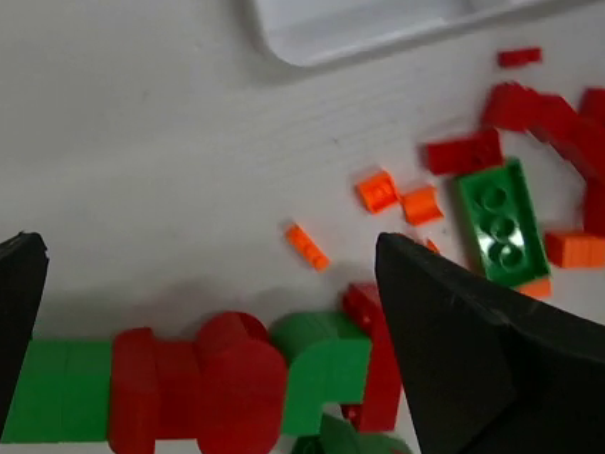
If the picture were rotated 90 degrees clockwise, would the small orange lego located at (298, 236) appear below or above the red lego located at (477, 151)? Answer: above
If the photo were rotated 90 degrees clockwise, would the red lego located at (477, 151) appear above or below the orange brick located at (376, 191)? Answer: below
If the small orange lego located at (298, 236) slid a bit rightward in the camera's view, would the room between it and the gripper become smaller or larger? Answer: larger
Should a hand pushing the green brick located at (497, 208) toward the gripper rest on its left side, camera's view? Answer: no
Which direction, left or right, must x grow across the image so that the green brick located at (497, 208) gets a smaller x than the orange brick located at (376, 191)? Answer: left
